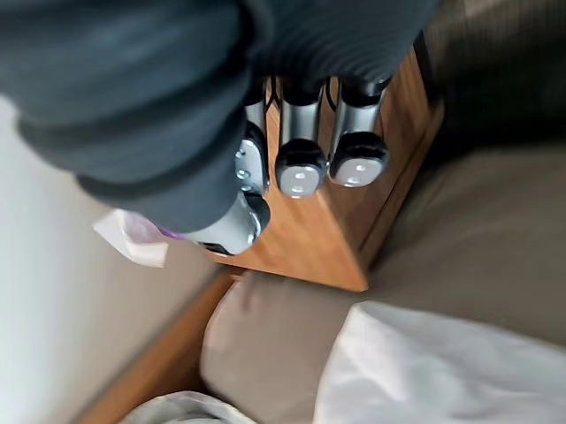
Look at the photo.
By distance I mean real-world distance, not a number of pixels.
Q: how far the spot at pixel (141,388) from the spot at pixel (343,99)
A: 592mm.
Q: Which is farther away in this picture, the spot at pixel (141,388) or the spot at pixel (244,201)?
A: The spot at pixel (141,388).
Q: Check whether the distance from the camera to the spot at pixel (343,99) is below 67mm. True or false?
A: False.
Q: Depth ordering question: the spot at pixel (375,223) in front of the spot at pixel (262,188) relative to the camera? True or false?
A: False.
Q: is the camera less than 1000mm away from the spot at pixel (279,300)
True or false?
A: True.
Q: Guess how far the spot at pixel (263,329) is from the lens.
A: 483mm.
